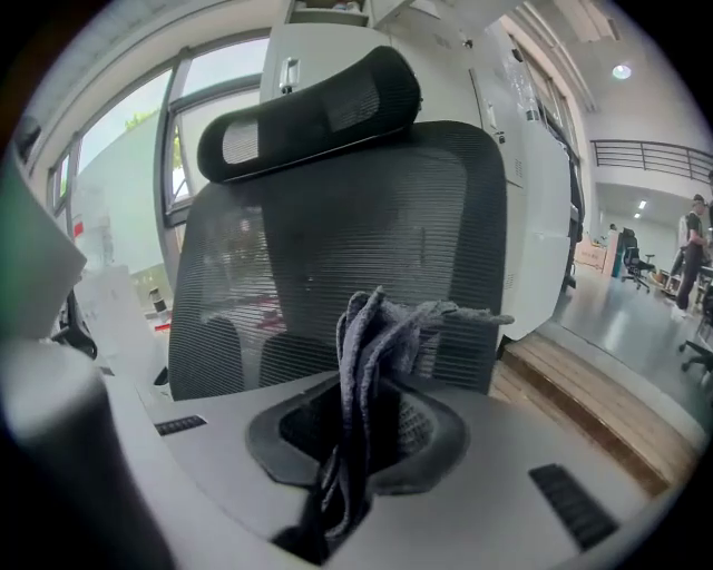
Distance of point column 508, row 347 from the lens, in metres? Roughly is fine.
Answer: 0.69
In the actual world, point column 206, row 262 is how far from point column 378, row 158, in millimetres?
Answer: 297
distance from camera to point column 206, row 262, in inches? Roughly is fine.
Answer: 9
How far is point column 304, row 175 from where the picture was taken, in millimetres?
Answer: 194
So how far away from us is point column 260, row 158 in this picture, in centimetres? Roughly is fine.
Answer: 20
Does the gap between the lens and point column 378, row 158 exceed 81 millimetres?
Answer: yes
